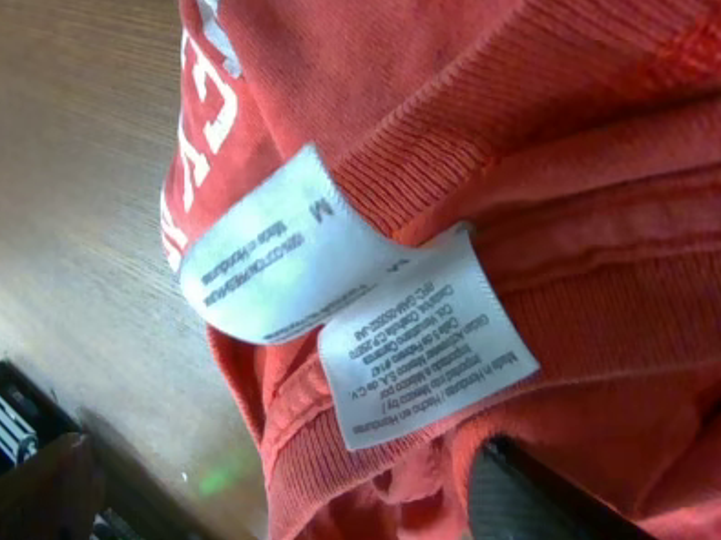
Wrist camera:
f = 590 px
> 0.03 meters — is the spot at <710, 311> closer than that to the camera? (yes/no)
no
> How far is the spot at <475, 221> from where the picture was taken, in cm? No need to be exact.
Somewhere near 9 centimeters.
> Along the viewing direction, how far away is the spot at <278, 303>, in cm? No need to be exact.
Close to 8 centimeters.
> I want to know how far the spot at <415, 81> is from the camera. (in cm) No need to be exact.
Roughly 9 centimeters.
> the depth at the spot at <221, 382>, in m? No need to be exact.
The depth is 0.26 meters.
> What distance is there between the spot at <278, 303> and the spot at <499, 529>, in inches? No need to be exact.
Somewhere around 2 inches.
